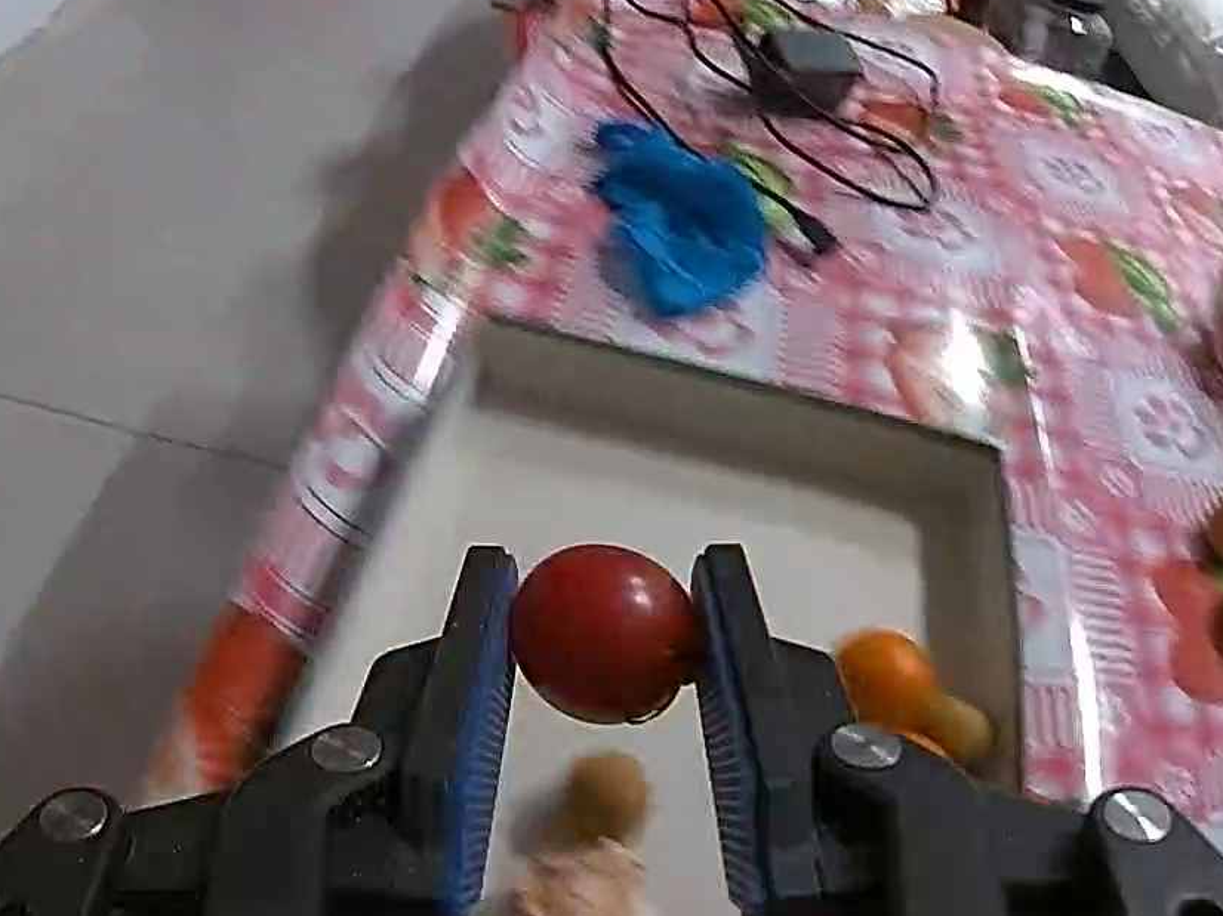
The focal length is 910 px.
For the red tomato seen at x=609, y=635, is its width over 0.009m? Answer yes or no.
yes
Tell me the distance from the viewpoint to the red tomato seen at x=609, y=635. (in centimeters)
10.1cm
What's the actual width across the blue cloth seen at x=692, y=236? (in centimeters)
7.1cm
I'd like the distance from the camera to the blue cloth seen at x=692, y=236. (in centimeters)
43.9cm
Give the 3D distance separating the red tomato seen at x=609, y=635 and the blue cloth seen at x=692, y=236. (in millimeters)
352mm
